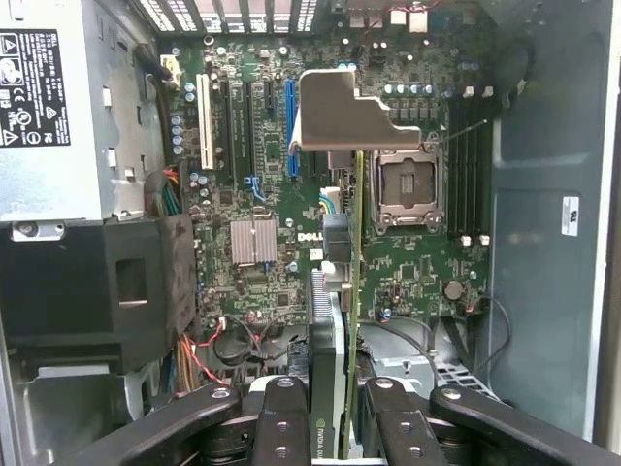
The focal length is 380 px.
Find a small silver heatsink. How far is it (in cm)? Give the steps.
Pixel: (252, 240)
Edge pixels: (231, 243), (276, 241)
Size in pixels = √((276 - 231)² + (243 - 241)²) = 45 px
True size ≈ 4.4 cm
Depth = focal length · true size / size in pixels = 380 · 4.4 / 45 = 37.2 cm
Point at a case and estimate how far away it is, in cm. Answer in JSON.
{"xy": [262, 164], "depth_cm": 37.5}
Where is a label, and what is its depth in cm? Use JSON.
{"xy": [48, 117], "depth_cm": 21.8}
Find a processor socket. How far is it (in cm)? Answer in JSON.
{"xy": [408, 184], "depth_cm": 38.9}
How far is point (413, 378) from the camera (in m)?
0.330
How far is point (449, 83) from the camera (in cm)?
38.2
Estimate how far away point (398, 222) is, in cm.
39.0
